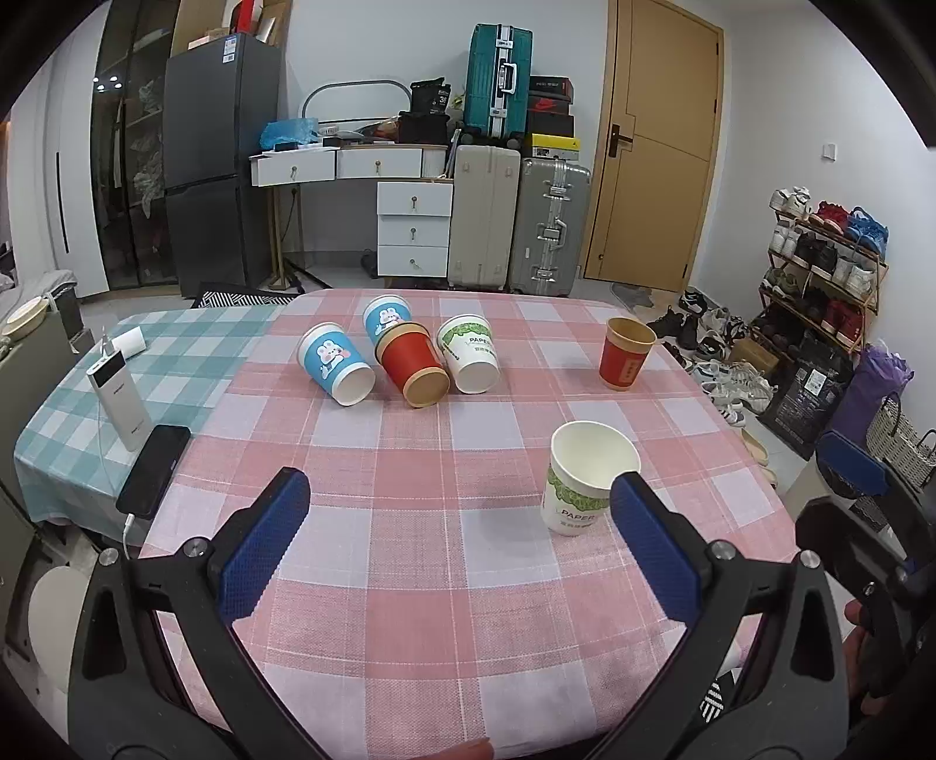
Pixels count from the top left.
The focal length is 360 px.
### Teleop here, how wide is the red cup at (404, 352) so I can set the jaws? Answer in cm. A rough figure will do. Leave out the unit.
6

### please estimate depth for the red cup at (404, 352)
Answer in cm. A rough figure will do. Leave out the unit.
41

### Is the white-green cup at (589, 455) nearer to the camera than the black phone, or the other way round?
white-green cup

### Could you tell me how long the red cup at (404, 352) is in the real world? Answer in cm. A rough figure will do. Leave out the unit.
10

